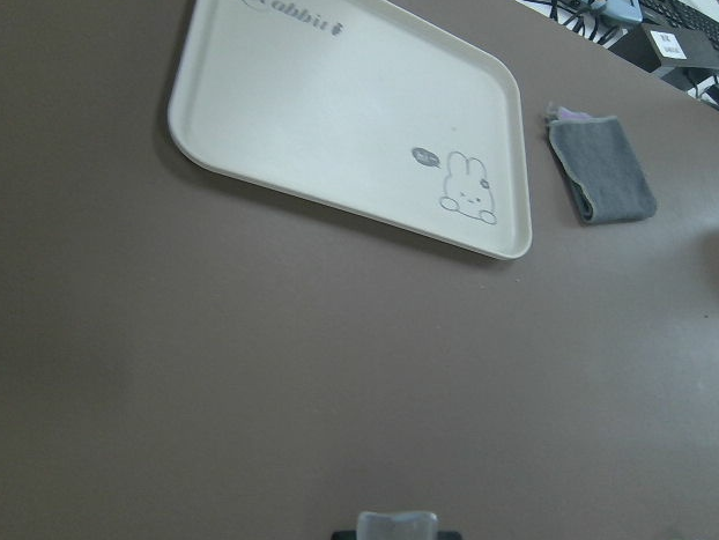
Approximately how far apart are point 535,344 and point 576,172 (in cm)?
19.6

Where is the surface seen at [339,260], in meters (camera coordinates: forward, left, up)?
(0.373, 0.014, 0.006)

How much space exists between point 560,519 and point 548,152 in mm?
338

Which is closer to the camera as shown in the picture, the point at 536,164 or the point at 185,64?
the point at 185,64

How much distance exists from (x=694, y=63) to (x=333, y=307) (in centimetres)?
88.8

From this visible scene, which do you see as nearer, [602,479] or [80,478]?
[80,478]

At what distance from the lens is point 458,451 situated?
367 mm

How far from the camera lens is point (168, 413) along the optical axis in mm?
286

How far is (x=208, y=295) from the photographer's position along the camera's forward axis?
319 millimetres

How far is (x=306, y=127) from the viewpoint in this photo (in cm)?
39.7

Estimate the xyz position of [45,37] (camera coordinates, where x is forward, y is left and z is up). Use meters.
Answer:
(0.324, 0.189, 0.140)

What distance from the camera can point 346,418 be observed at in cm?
33.5

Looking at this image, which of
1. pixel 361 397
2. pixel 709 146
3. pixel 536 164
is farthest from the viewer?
pixel 709 146

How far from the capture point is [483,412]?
390 mm

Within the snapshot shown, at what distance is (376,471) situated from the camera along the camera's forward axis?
333 mm

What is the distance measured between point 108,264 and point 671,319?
0.522 metres

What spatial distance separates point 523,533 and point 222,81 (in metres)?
0.376

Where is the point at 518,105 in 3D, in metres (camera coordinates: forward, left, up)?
(0.527, -0.155, 0.160)

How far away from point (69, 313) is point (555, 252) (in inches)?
15.52

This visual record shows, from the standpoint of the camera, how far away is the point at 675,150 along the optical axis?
67.8 cm

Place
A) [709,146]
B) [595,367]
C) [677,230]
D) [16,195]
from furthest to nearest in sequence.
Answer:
1. [709,146]
2. [677,230]
3. [595,367]
4. [16,195]

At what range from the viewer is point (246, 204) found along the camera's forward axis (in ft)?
1.158

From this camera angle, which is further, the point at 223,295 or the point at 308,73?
the point at 308,73
